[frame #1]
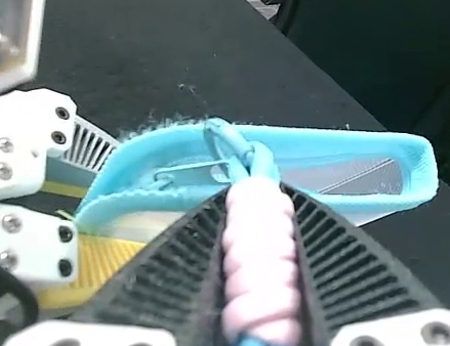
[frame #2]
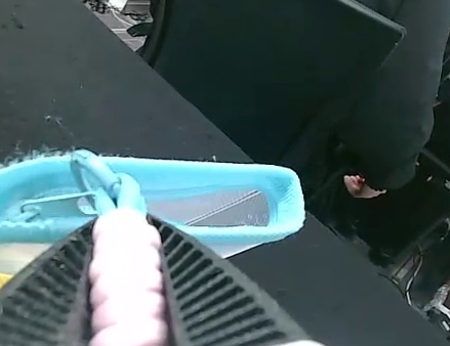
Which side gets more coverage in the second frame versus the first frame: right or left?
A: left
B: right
B
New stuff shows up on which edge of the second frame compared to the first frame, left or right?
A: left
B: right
B
